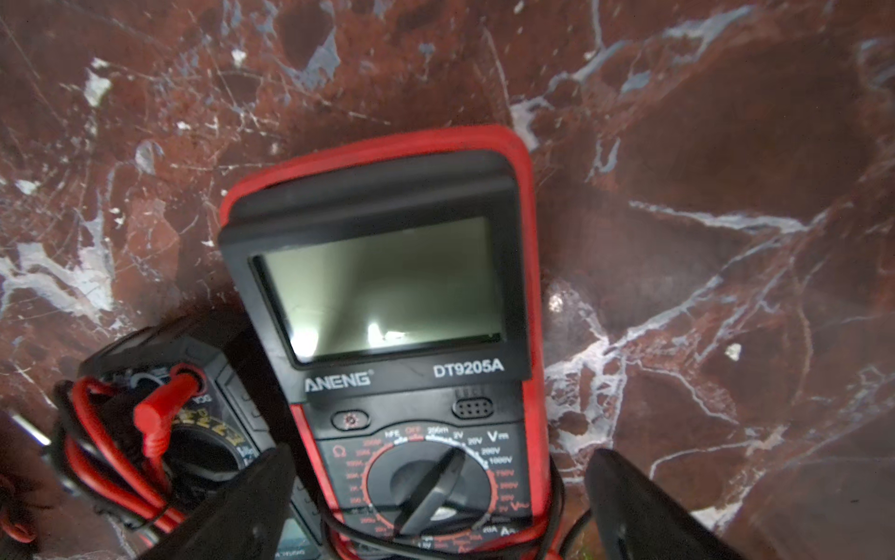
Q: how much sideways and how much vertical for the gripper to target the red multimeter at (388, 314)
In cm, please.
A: 1.5 cm to the left, then 4.0 cm up.
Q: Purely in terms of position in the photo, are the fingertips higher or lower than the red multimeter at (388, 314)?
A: Lower.
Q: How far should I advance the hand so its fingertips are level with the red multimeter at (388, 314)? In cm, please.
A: 1.4 cm.
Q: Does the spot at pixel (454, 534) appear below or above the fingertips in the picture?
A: Below.
